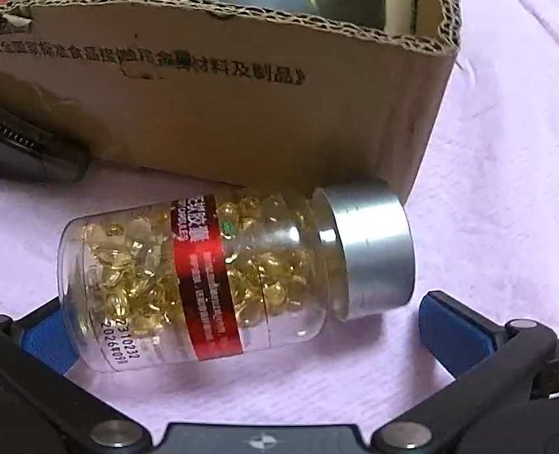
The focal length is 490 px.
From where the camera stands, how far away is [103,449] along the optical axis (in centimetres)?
5.6

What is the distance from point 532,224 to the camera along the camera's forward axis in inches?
6.75

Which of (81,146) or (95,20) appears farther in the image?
(81,146)

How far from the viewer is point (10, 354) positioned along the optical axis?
0.075m

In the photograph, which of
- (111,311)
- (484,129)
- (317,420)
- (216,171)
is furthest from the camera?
(484,129)

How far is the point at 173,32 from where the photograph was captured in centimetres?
11.6

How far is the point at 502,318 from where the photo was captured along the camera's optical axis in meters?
0.155

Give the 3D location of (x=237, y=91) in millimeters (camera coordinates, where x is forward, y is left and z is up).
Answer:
(131, 12, 37)

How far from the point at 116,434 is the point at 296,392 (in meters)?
0.094

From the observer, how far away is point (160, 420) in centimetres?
14.1

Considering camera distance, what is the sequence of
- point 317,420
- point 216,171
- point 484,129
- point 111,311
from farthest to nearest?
point 484,129
point 216,171
point 317,420
point 111,311

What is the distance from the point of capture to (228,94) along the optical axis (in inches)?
5.23

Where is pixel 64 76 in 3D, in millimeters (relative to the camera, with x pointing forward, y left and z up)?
(140, 69, 47)

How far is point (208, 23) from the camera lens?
11.2 cm

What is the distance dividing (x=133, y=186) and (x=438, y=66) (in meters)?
0.120

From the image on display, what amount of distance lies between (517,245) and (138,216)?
0.133m

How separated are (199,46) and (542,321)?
14.3 cm

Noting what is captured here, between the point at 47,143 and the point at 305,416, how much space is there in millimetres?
130

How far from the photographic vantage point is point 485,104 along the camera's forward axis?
0.663 ft

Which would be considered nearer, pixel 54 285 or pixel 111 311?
pixel 111 311

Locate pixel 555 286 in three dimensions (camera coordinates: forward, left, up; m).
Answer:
(0.159, -0.101, -0.024)

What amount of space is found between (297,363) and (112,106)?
0.331 ft

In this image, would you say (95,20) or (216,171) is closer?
(95,20)
